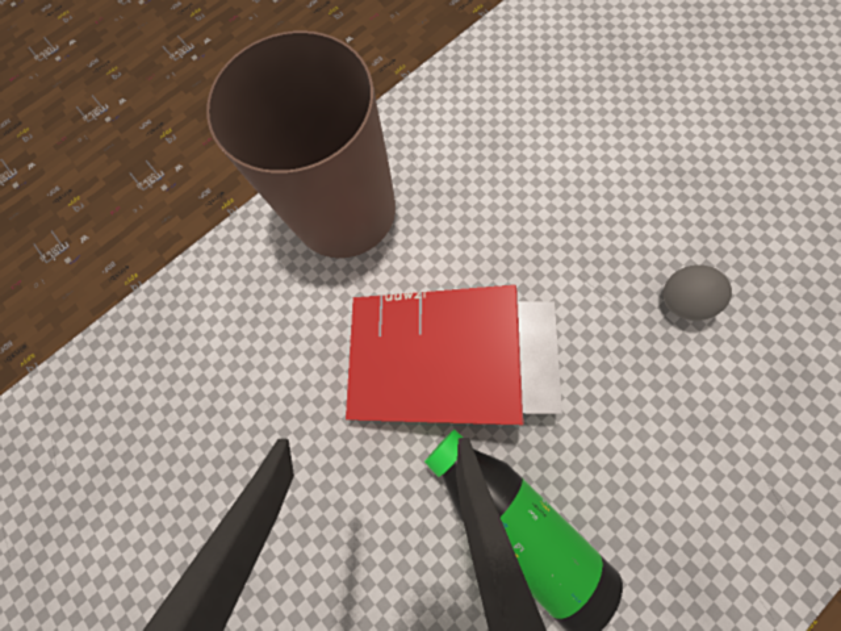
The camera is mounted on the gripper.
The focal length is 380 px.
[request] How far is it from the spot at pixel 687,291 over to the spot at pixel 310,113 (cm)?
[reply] 30.0
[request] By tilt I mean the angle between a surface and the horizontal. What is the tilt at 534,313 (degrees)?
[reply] 0
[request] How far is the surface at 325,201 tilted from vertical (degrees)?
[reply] 0
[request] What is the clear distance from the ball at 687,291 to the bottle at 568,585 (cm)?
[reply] 16.4
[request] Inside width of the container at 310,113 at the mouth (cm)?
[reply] 9.2
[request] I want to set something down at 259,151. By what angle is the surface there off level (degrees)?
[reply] 90
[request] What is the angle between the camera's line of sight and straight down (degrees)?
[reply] 14
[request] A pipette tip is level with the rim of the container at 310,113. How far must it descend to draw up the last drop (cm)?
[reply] 11.8
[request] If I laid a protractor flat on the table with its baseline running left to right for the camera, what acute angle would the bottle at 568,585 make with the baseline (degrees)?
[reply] 44
